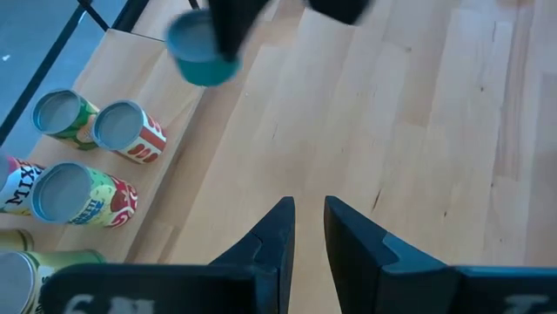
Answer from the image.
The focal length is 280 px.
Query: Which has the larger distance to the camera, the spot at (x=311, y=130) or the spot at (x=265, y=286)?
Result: The spot at (x=311, y=130)
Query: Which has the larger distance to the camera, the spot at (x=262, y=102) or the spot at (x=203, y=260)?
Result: The spot at (x=262, y=102)
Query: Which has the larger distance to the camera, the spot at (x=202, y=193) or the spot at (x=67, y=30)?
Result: The spot at (x=67, y=30)
